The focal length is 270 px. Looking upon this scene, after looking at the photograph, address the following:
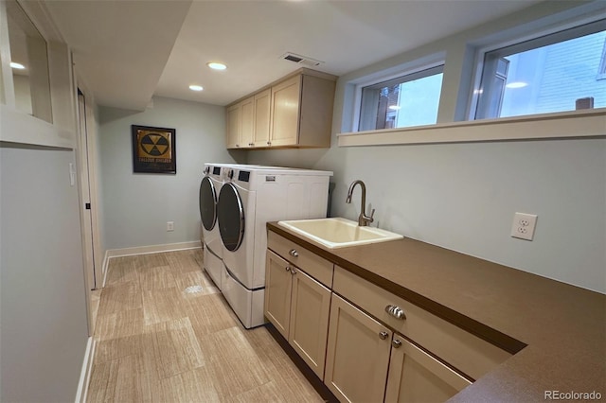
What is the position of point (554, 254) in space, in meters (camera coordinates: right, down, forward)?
(1.12, 0.23, 1.18)

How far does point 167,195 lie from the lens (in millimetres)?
3658

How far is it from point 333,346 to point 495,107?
1.59m

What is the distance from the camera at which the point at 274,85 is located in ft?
8.55

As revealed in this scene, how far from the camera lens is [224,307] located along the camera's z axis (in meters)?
2.43

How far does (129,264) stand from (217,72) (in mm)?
2509

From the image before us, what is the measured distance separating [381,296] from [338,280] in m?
0.27

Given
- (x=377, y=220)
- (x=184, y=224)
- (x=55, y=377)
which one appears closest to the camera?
(x=55, y=377)

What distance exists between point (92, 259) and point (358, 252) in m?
2.61

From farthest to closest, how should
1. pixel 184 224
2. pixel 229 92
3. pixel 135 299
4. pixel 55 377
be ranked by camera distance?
pixel 184 224 > pixel 229 92 > pixel 135 299 > pixel 55 377

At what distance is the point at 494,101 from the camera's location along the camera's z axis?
1500mm

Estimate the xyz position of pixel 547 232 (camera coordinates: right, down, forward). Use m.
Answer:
(1.10, 0.14, 1.20)

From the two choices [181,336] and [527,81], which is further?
[181,336]

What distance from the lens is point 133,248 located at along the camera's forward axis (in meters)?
3.53

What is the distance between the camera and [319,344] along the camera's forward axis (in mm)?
1505

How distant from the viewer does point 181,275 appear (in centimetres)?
303

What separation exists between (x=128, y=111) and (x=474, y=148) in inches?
145

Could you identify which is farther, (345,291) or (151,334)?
(151,334)

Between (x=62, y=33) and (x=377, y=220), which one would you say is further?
(x=377, y=220)

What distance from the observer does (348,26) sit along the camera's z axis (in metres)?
1.50

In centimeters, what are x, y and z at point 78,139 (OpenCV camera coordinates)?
(-137, -38, 163)

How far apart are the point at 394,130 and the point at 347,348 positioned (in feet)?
4.56

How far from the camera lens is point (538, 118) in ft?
3.93
